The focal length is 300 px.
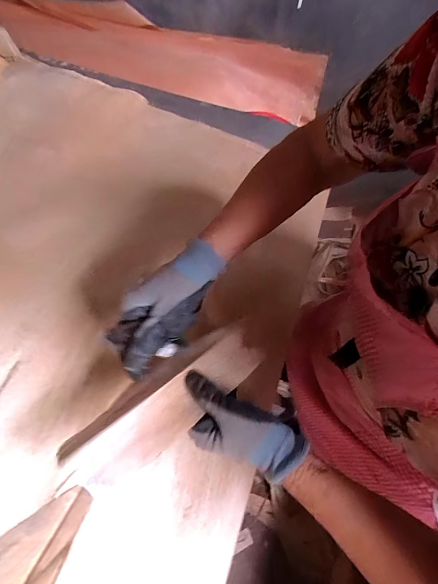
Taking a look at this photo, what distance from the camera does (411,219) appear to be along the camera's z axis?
24.7 cm

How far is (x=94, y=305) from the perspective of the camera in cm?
46.0

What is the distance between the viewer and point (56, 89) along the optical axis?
740mm

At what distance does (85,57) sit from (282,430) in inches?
59.07

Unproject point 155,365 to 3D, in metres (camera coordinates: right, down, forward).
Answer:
(-0.071, 0.083, 0.340)

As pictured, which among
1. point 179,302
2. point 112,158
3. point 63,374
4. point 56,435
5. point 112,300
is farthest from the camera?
point 112,158

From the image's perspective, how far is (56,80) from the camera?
2.503 feet

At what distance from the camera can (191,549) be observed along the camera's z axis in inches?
13.79

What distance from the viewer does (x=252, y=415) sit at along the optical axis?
11.56 inches

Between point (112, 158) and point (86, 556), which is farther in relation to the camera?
point (112, 158)

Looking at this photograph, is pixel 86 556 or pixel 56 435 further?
pixel 56 435

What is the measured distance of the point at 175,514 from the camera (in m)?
0.351

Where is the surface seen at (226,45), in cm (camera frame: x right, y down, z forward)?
(2.8, -95.7, 118.0)

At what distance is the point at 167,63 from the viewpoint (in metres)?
1.221

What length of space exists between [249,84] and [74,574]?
143.8cm

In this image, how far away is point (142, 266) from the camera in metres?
0.507

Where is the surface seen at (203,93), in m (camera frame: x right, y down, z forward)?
(-0.064, -0.804, 1.231)

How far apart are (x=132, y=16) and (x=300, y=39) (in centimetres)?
68.1

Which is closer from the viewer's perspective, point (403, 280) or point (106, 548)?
point (403, 280)

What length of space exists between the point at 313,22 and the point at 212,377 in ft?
4.320

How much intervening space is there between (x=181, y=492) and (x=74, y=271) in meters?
0.353

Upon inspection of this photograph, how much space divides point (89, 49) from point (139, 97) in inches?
27.45

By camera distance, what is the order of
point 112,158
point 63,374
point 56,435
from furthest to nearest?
point 112,158 → point 63,374 → point 56,435
